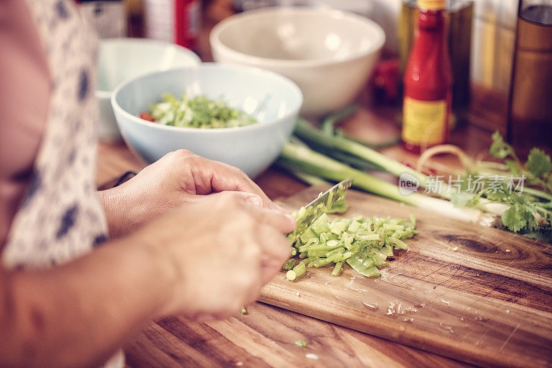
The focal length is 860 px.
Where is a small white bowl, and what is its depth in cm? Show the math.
Position in the image: (212, 141)
Edges: (115, 112), (296, 115)
Apparent size = √((296 - 115)² + (115 - 112)²) = 181 px
Physical size ≈ 15.4 cm
Depth = focal length · physical size / apparent size = 860 · 15.4 / 181 = 73.2 cm
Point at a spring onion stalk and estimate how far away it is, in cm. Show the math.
Position in the image: (368, 181)
Edges: (282, 152), (479, 219)
Apparent size = √((479 - 282)² + (219 - 152)²) = 208 px
Physical size ≈ 17.4 cm
Depth = focal length · physical size / apparent size = 860 · 17.4 / 208 = 71.9 cm
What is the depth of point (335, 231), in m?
0.634
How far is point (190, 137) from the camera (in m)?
0.674
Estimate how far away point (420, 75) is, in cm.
73.2
